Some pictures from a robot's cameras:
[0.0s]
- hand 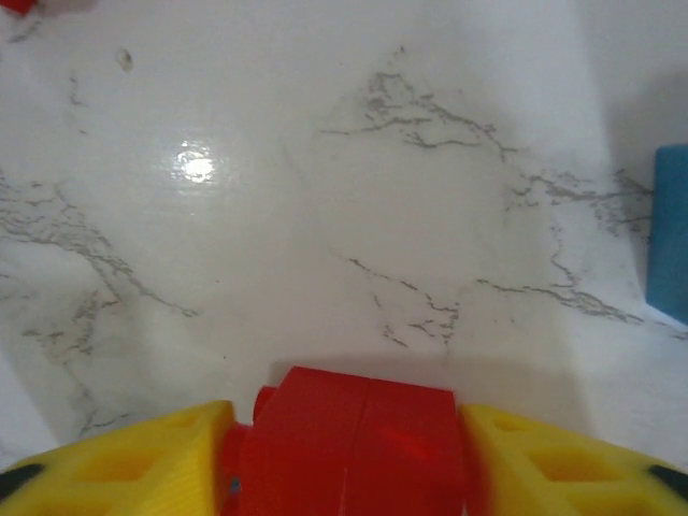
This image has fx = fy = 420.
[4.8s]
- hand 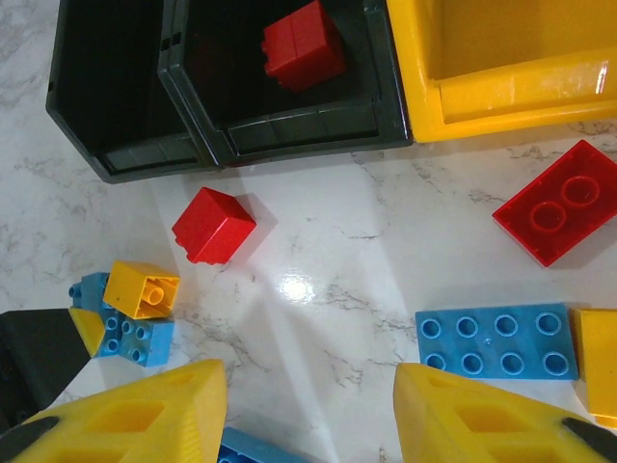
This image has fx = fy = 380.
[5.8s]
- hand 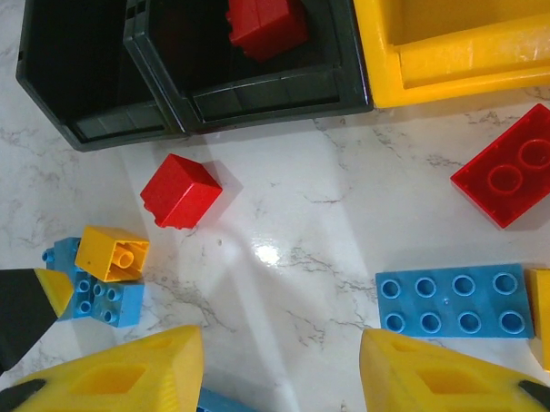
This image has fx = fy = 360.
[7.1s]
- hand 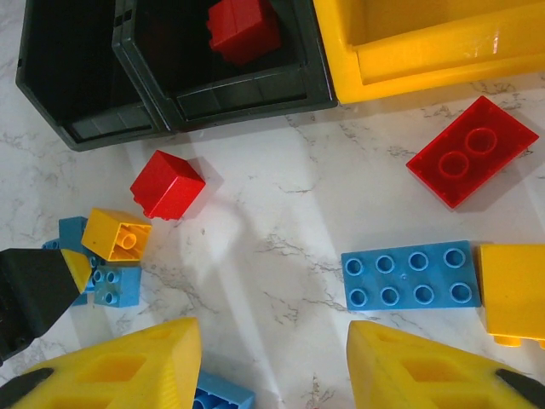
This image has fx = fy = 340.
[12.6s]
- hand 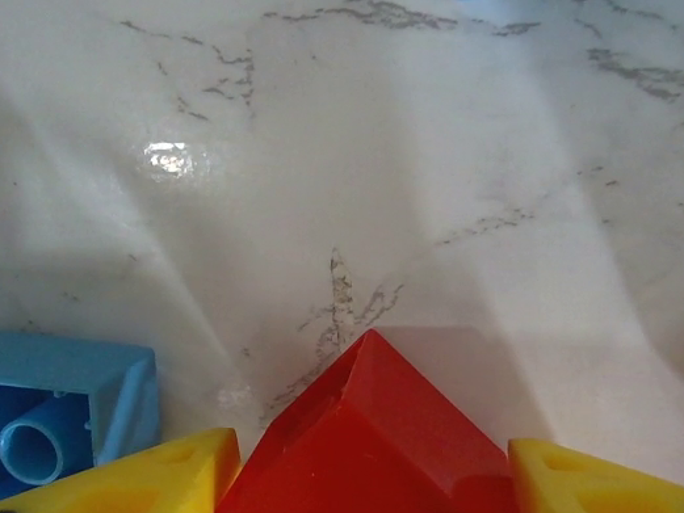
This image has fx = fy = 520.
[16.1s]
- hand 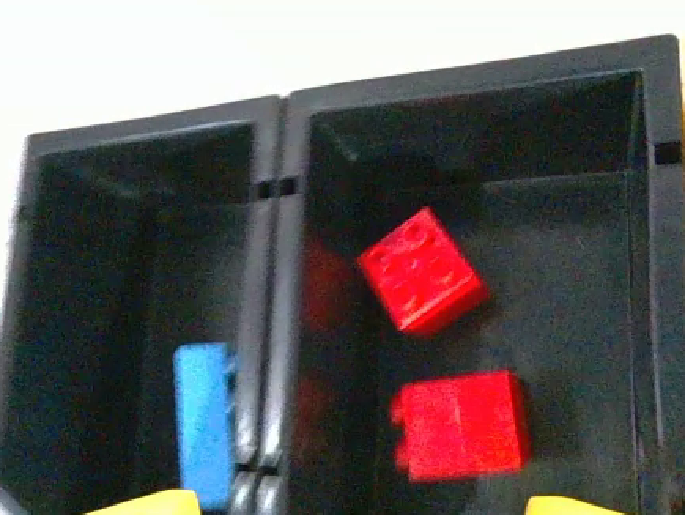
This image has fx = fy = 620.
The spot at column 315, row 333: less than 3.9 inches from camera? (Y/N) N
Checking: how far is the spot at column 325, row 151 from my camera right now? 8.5 inches from the camera.
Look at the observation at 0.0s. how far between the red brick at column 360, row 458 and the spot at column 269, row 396 My estimate is 1.1 inches.
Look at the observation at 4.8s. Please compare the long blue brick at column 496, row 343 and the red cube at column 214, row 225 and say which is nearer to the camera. The long blue brick is closer to the camera.
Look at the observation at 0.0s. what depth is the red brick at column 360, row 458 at It's 2.8 inches away.
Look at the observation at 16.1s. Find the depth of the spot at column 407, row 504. Roughly 9.4 inches.
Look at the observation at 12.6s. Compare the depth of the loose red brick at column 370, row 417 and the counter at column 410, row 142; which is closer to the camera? Looks like the loose red brick.
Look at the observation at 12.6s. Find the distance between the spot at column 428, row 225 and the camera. The depth is 3.8 inches.
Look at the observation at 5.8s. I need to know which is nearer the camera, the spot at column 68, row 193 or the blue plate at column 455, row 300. the blue plate at column 455, row 300
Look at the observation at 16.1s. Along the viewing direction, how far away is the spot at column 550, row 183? Roughly 9.7 inches.
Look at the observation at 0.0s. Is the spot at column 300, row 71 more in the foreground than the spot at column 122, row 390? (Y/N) Y
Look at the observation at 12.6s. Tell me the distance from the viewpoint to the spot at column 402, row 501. It's about 2.8 inches away.
